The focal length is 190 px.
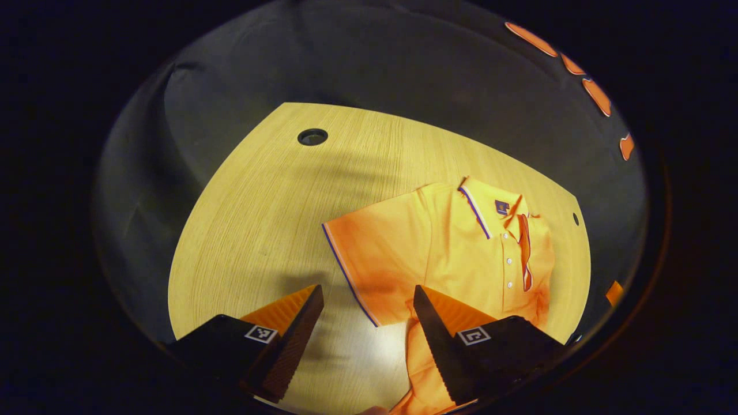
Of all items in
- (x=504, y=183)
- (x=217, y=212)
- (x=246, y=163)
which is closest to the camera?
(x=217, y=212)

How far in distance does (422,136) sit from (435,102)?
0.10 meters

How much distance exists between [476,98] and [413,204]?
299 mm

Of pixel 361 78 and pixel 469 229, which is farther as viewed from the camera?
pixel 361 78

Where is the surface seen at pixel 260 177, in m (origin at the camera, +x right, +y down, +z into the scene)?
(-0.167, -0.059, 0.246)

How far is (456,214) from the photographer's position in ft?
0.81

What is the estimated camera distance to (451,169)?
0.32 metres

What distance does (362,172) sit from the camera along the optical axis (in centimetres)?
27.8

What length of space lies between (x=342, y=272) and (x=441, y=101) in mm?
405

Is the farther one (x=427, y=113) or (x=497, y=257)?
(x=427, y=113)

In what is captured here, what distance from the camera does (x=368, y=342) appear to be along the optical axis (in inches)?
6.11

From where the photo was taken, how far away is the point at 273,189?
0.24 meters

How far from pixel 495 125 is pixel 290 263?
1.652ft

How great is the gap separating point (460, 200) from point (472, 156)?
0.18 m

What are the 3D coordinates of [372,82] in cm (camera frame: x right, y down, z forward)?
(0.9, -30.5, 29.5)

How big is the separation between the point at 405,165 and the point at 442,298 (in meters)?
0.25

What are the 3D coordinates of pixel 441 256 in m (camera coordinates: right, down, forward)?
(0.095, 0.068, 0.222)

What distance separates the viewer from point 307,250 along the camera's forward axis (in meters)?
0.20

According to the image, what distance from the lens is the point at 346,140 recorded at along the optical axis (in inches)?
12.39

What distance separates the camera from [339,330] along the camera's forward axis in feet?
0.52

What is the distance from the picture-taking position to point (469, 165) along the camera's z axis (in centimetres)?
33.6

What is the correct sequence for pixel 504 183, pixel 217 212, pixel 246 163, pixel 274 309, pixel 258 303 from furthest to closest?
pixel 504 183 > pixel 246 163 > pixel 217 212 > pixel 258 303 > pixel 274 309
